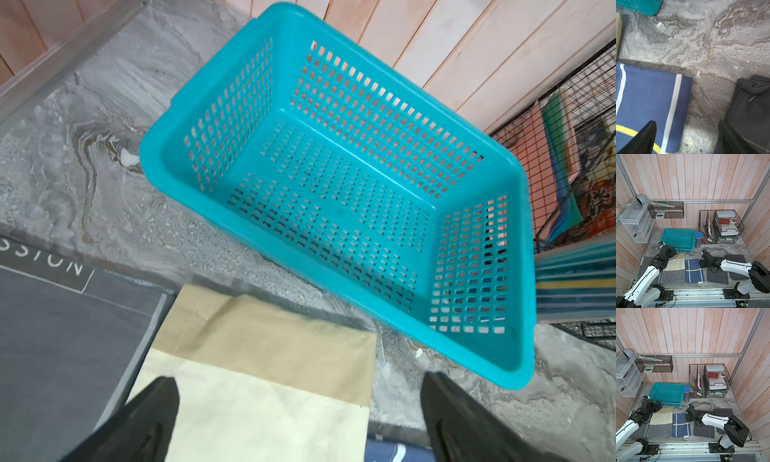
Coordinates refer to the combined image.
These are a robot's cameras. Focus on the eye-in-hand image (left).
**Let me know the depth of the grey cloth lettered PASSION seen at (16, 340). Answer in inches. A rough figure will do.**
7

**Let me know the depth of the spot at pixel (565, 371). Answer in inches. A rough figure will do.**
14

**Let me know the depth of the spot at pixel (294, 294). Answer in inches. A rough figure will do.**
11

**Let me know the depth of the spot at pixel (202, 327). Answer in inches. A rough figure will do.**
9

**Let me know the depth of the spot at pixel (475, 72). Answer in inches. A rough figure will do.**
17

